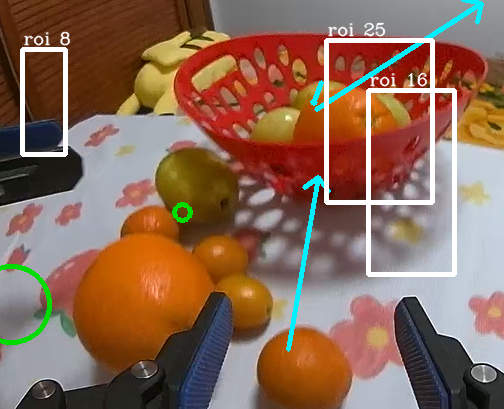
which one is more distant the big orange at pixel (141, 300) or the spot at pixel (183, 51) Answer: spot at pixel (183, 51)
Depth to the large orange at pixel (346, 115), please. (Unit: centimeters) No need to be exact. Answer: 22
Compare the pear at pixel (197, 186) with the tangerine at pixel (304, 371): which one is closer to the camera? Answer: tangerine
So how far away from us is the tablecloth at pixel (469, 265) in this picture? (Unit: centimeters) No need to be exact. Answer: 21
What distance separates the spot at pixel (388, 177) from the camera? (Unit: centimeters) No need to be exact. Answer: 25
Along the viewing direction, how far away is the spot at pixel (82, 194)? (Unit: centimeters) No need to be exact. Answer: 37
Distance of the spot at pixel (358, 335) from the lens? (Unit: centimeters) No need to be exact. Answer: 19
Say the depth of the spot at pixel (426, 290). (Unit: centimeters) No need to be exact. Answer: 20
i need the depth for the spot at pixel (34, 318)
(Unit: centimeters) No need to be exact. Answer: 25
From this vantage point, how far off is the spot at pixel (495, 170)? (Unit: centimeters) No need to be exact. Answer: 27
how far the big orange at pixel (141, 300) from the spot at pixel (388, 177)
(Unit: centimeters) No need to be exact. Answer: 19
